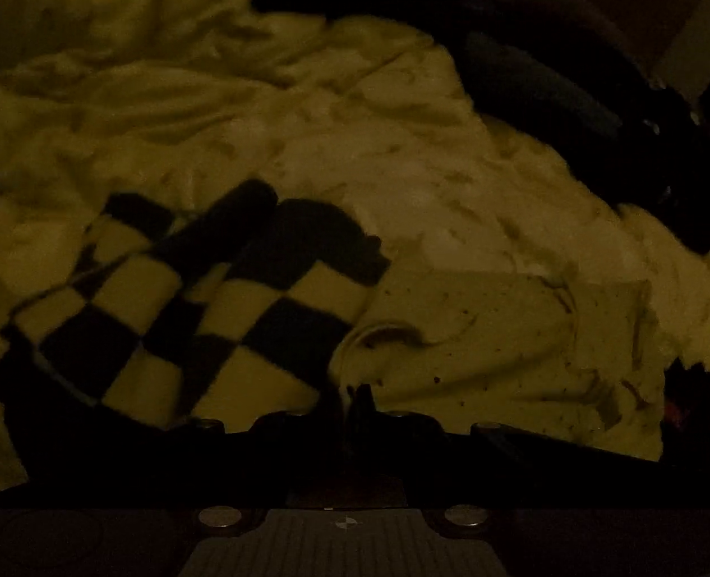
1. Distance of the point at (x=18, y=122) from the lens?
The estimated depth of the point at (x=18, y=122) from the camera is 354 millimetres.
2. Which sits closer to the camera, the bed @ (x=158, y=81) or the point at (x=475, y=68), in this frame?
The nearer to the camera, of the bed @ (x=158, y=81) and the point at (x=475, y=68), is the bed @ (x=158, y=81).
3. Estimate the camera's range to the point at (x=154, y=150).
The point at (x=154, y=150) sits 404 millimetres from the camera.
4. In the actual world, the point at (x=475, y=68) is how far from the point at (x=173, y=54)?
The Euclidean distance from the point at (x=475, y=68) to the point at (x=173, y=54) measures 434 millimetres.
